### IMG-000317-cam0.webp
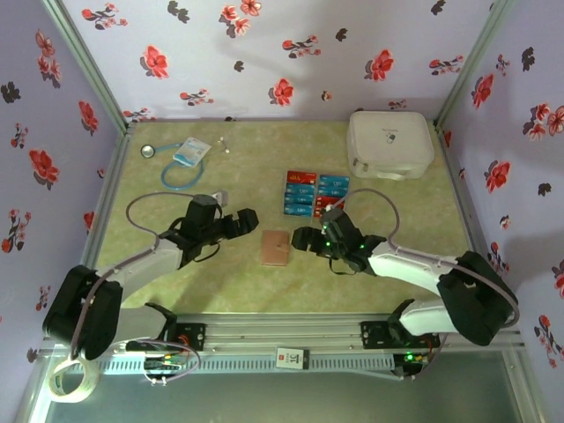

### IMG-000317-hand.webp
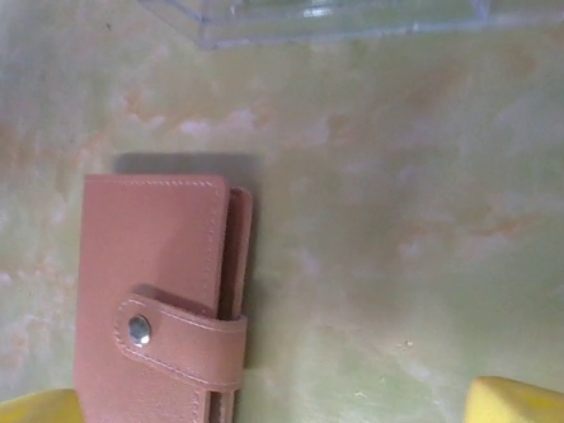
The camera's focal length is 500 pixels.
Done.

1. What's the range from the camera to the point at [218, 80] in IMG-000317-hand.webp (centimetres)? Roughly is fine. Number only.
18
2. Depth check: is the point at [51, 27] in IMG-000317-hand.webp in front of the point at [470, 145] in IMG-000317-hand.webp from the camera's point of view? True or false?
false
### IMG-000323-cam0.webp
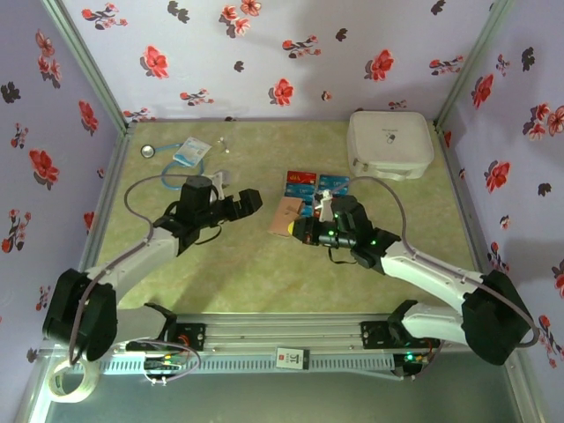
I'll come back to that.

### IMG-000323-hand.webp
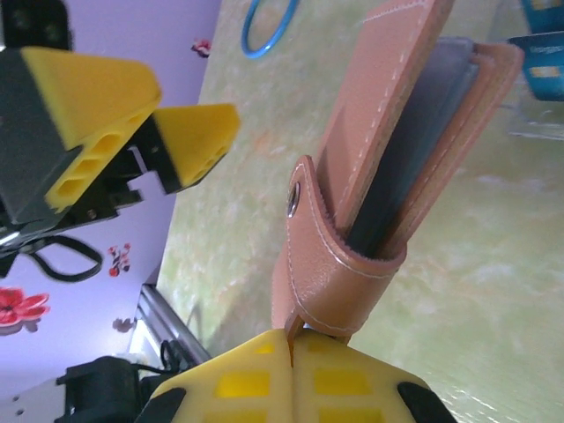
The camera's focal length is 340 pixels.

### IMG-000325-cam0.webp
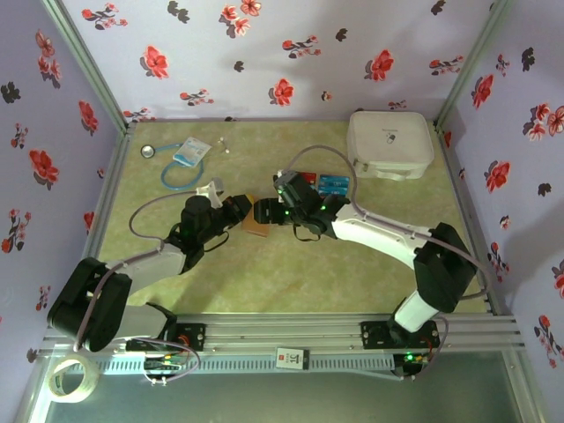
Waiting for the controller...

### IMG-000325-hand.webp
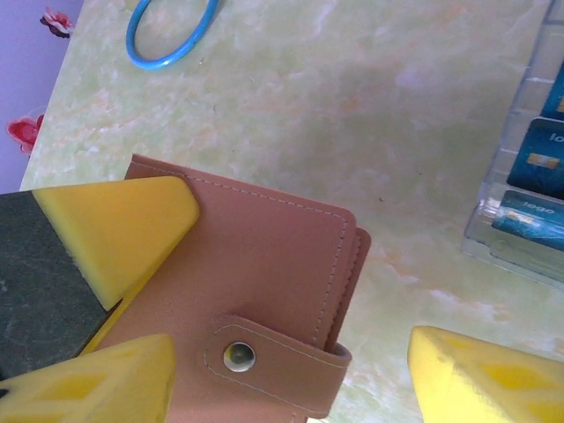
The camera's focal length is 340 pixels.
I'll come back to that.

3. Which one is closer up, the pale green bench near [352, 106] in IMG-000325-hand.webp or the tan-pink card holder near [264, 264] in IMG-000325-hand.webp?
tan-pink card holder
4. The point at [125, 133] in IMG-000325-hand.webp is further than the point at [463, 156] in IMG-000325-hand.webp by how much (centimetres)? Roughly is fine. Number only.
16
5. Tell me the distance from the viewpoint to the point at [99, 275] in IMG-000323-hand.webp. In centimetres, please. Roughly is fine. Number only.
65
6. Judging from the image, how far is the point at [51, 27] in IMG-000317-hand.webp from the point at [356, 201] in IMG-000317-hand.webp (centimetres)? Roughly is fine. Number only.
19
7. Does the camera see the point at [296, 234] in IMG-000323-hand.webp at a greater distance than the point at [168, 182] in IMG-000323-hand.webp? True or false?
false
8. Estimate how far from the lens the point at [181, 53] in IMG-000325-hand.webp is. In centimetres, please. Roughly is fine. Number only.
35
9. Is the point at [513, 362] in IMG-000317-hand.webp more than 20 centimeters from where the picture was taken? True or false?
false
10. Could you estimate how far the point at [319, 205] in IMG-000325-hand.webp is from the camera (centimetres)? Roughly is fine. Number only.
11
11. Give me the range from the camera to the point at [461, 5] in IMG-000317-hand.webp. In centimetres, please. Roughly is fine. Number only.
13
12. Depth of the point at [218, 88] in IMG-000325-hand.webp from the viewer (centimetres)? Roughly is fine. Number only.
32
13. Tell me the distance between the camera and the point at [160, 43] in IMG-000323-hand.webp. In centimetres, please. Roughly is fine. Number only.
65
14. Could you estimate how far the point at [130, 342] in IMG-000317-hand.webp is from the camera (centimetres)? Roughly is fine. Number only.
16
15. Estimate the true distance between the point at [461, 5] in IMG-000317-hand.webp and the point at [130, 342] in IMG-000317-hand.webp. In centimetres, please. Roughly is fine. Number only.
14
